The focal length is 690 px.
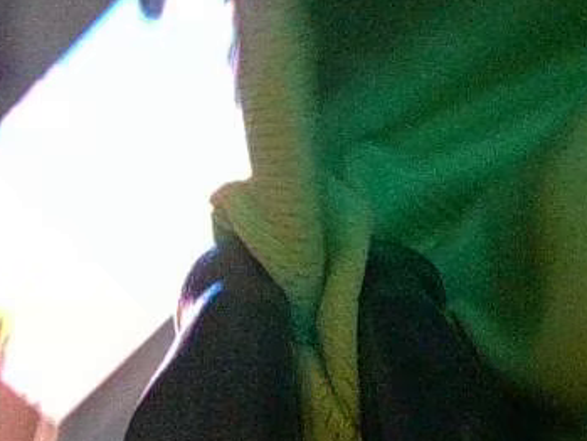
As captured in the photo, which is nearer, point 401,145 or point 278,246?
point 278,246

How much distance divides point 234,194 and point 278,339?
0.019 metres

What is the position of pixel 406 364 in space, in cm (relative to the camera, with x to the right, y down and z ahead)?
(1.0, 1.3, 6.4)

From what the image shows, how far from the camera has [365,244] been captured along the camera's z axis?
7.5 centimetres

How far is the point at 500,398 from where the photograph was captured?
64 millimetres

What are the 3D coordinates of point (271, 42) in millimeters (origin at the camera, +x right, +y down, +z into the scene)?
(-2, -19, 72)

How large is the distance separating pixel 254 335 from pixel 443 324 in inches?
0.74

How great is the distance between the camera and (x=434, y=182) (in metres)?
0.095

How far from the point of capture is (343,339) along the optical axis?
69 mm

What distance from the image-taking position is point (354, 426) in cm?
6.7

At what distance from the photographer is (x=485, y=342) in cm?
7.2

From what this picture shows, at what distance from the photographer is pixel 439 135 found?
0.095 metres

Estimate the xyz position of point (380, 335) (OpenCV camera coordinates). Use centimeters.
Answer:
(0.8, 1.1, 6.6)

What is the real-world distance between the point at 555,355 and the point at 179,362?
36 millimetres

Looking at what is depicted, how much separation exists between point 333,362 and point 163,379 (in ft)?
0.055

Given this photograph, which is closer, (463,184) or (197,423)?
(197,423)

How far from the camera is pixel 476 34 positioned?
0.089m

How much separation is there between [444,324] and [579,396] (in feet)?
0.045

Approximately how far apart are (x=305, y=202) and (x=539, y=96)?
4.0 centimetres

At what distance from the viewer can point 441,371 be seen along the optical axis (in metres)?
0.063
